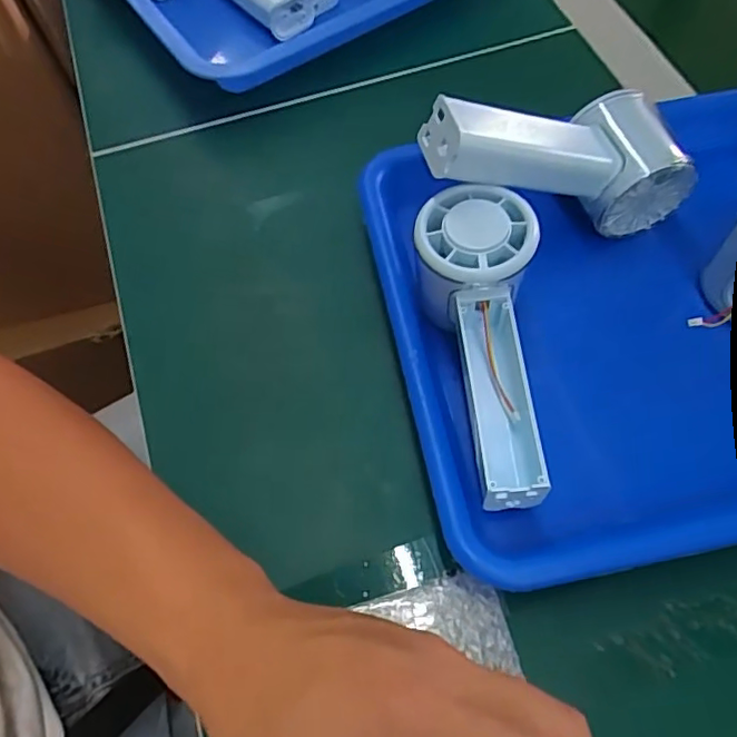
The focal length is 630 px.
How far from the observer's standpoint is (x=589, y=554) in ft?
0.856

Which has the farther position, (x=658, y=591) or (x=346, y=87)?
(x=346, y=87)

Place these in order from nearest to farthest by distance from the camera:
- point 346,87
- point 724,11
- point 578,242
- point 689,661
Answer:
point 689,661
point 578,242
point 346,87
point 724,11

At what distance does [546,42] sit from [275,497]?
0.380m

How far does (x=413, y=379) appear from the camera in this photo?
0.982ft

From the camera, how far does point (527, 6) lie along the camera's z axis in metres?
0.455

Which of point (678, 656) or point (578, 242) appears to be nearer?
point (678, 656)

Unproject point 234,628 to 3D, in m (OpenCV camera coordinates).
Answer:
(-0.048, 0.093, 0.226)

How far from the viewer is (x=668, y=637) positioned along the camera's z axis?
0.267m

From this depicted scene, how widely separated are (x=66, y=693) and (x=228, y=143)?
36.2cm

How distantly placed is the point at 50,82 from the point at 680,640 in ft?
1.763

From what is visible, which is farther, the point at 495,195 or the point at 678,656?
the point at 495,195

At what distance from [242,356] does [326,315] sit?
2.05 inches

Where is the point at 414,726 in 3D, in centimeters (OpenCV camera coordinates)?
(1.3, 10.3, 18.2)

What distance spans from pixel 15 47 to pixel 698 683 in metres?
0.562

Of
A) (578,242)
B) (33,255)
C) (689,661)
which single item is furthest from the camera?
(33,255)

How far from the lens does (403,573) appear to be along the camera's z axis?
28.4 centimetres

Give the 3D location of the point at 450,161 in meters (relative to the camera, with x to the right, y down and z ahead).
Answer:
(0.037, -0.093, 0.285)

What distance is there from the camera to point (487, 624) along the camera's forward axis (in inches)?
10.74

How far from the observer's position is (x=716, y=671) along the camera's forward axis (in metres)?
0.261

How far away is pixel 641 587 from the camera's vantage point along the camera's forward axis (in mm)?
278

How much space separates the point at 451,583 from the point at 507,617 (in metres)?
0.027

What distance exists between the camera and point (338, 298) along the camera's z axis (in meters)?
0.358
